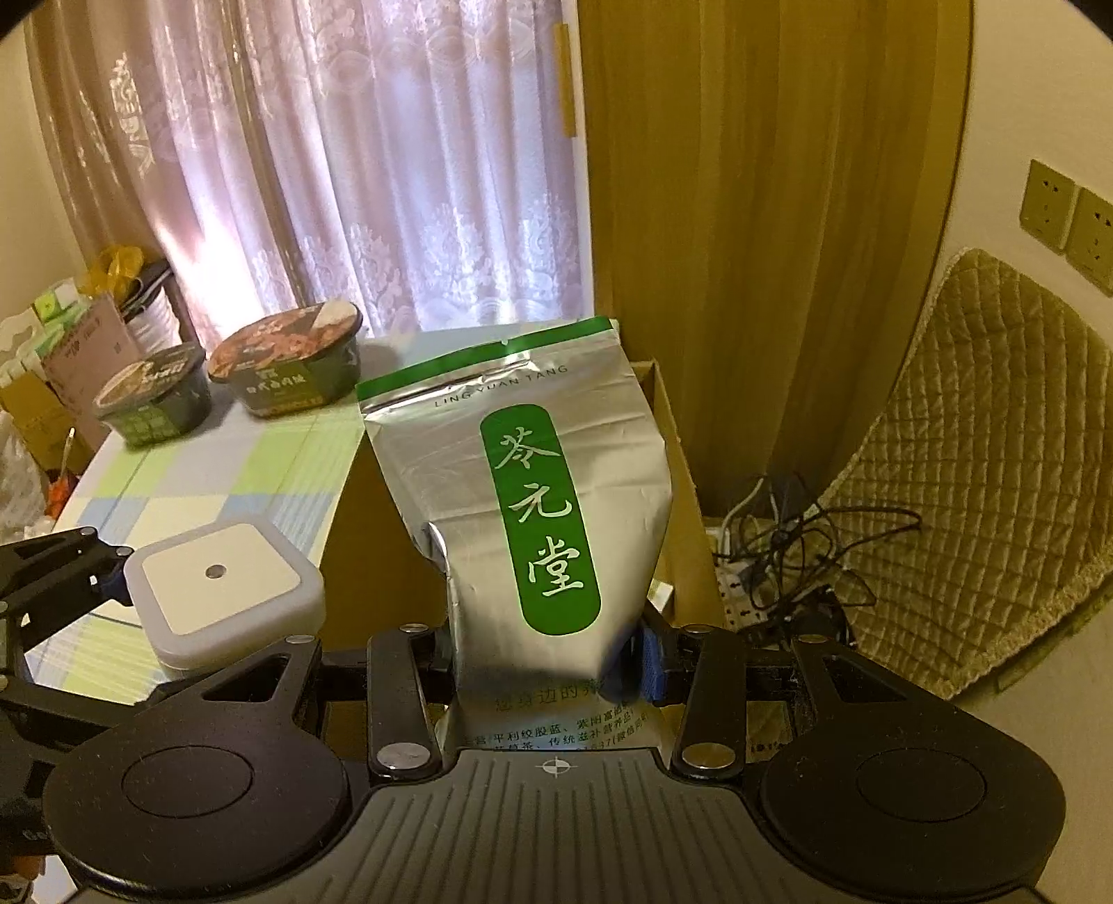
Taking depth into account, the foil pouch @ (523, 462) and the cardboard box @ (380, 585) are 26cm apart.
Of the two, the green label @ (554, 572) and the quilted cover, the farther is the quilted cover.
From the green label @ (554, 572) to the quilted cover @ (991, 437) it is 58cm.
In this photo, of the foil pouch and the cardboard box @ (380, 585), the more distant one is the cardboard box.
